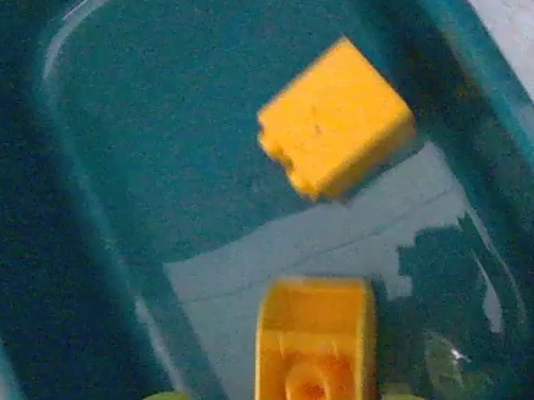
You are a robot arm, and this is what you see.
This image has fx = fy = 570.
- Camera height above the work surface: 207 mm.
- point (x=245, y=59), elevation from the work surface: 0 mm.
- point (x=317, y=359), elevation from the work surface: 41 mm.
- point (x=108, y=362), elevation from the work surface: 25 mm.
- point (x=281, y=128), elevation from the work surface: 33 mm.
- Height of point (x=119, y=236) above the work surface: 0 mm.
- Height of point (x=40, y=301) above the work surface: 44 mm.
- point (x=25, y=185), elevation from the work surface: 27 mm.
